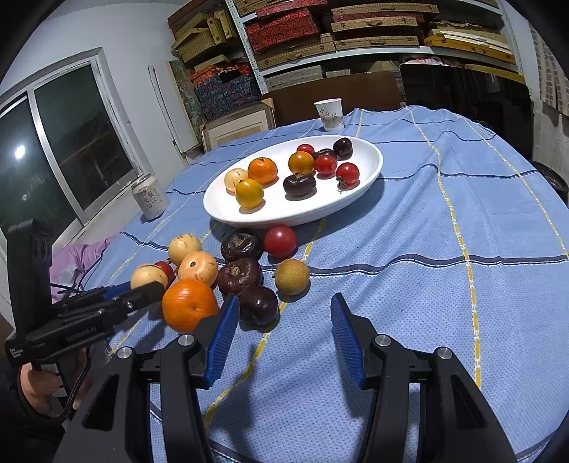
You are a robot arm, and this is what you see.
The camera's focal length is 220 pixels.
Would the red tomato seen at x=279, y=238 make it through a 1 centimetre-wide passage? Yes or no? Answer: no
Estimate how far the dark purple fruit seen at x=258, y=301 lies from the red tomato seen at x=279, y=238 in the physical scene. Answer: ~7.1 centimetres
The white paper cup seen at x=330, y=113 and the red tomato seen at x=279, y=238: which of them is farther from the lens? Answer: It's the white paper cup.
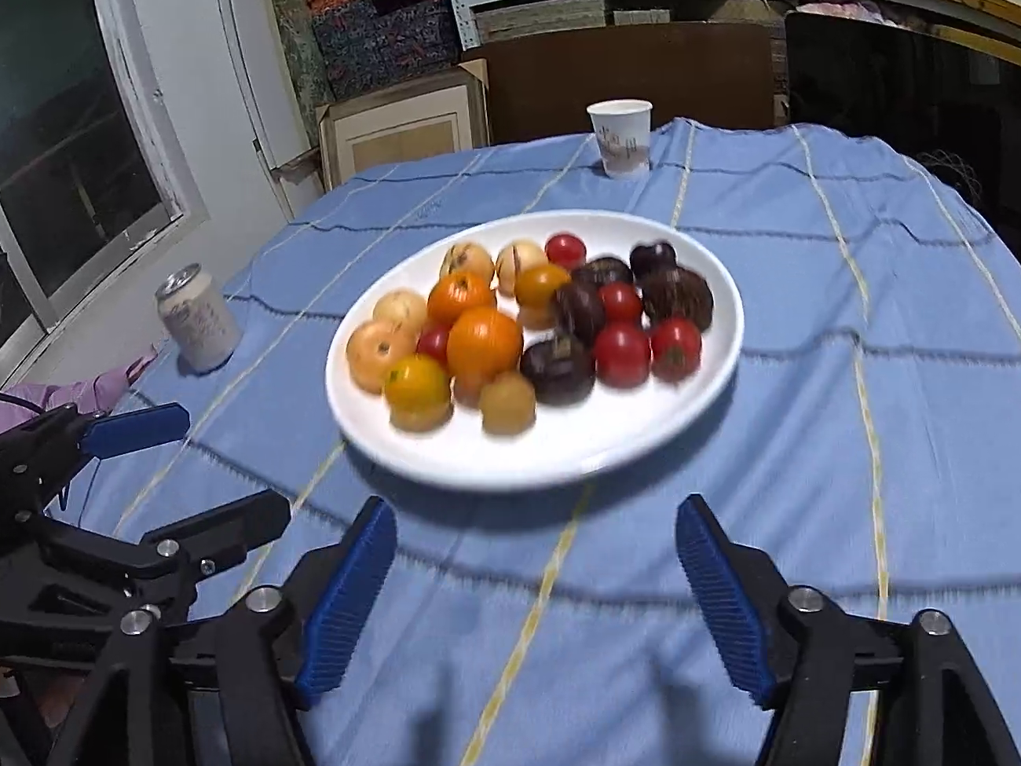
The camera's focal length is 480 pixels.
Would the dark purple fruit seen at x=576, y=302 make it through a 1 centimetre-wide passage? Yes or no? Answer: no
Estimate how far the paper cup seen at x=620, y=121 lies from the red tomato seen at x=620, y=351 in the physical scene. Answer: ~34.2 centimetres
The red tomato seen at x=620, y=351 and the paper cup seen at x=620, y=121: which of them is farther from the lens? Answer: It's the paper cup.
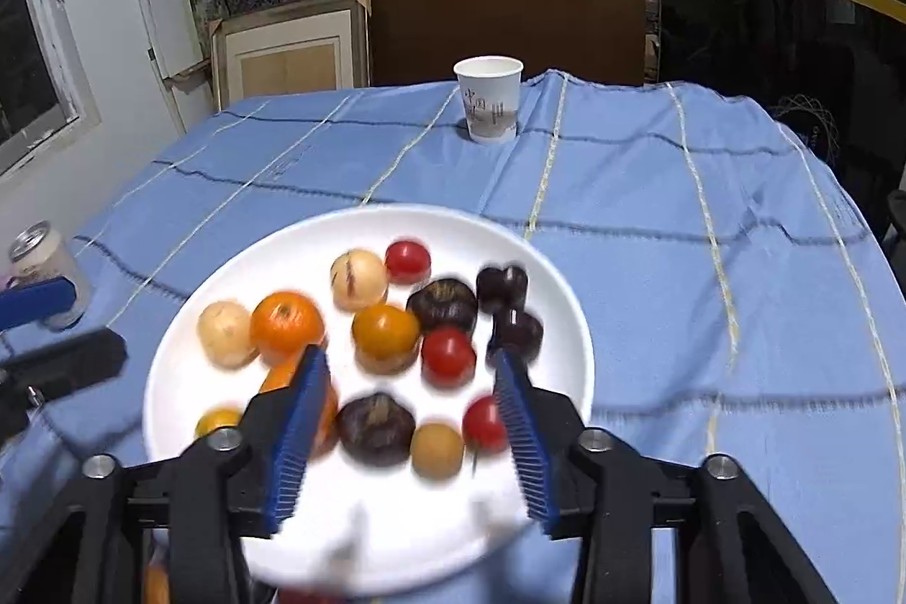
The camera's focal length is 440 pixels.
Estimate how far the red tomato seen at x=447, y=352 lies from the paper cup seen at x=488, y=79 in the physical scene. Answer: ~29.9 centimetres
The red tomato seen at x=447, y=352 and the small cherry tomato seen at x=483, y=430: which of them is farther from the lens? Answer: It's the red tomato.
